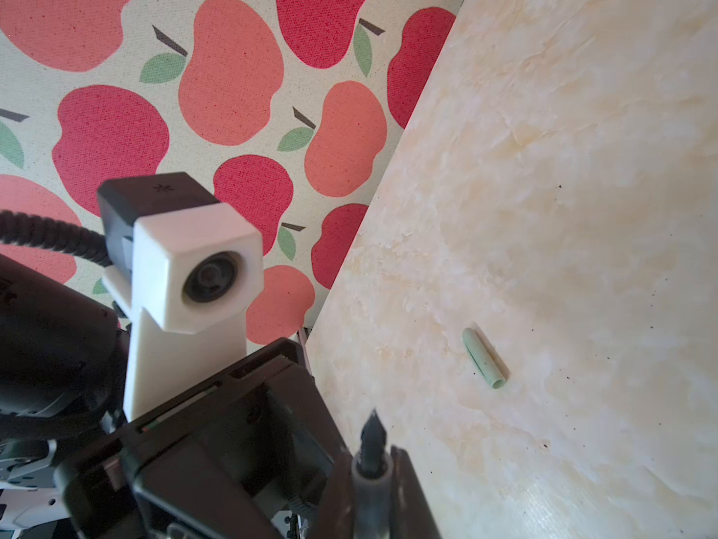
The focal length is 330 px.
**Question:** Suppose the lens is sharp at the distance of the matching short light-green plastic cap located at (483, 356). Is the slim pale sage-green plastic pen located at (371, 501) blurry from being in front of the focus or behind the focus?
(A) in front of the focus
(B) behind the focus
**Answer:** (A) in front of the focus

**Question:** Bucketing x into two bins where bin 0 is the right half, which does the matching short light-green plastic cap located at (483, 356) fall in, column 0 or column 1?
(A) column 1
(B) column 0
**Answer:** (B) column 0

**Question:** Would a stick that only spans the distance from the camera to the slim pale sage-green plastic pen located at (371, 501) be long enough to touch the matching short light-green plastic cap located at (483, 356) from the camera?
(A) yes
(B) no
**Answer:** (B) no

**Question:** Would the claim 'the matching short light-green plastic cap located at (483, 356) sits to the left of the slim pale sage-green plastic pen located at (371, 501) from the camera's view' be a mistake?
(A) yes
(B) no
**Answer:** (A) yes

